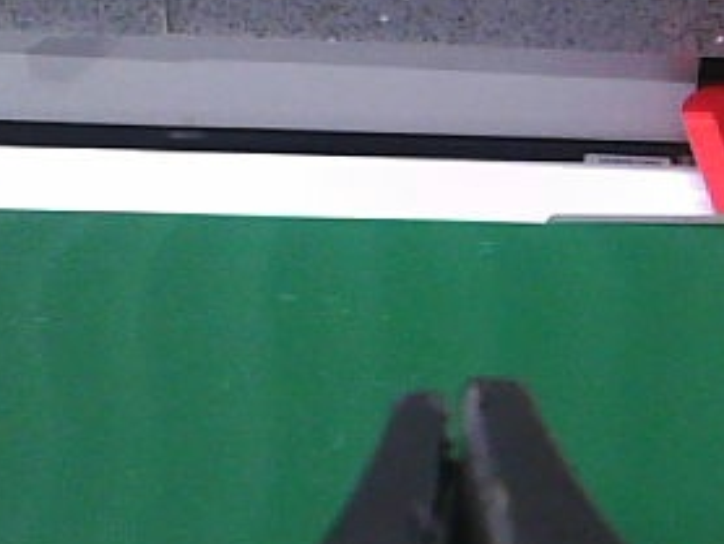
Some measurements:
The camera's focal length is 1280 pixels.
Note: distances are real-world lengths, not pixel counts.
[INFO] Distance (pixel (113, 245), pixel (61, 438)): 3.2 in
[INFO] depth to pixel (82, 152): 22.3 in
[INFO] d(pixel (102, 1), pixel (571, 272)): 10.2 in
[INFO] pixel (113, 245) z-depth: 14.5 in
